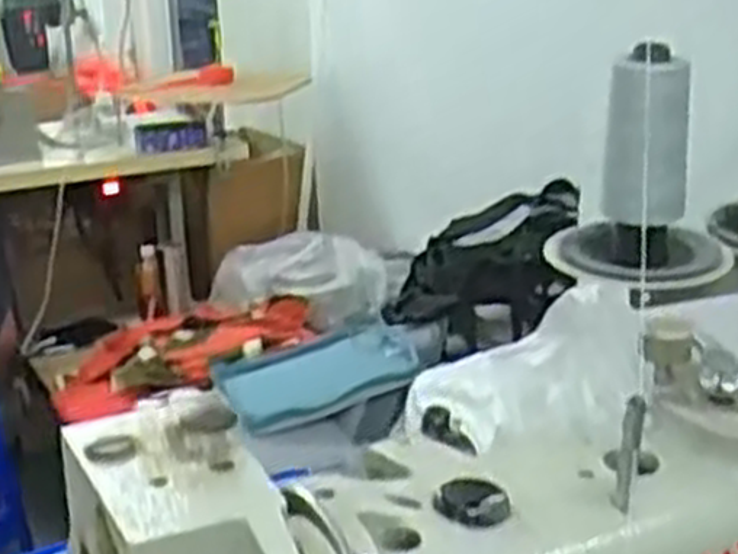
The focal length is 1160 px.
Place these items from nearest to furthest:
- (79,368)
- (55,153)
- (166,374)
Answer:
1. (166,374)
2. (79,368)
3. (55,153)

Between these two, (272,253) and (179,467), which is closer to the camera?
(179,467)

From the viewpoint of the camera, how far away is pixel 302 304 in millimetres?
2368

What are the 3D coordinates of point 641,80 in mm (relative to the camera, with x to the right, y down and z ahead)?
(173, -124, 728)

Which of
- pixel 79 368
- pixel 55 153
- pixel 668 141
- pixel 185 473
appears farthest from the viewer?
pixel 55 153

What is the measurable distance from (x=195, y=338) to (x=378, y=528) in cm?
188.8

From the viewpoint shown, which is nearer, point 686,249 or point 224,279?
point 686,249

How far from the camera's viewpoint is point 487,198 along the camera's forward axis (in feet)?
7.710

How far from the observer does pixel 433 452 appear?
0.391 m

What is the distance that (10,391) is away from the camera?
8.888 feet

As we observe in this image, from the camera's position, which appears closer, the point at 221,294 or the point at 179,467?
the point at 179,467

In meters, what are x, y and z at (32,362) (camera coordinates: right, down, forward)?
(-0.715, 0.183, 2.515)

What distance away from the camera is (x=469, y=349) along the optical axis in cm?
189.8

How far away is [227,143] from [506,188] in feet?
2.768

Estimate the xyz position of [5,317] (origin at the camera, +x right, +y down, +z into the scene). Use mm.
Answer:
(-821, 92, 2672)

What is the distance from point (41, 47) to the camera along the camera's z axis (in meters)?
2.764

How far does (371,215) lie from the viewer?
2.817 m

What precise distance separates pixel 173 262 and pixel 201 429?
8.164ft

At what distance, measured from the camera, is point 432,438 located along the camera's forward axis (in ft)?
1.325

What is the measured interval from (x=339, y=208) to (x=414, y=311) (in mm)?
920

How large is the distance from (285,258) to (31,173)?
68.2 centimetres

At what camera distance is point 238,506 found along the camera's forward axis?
28.1cm

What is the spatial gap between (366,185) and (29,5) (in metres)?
0.875
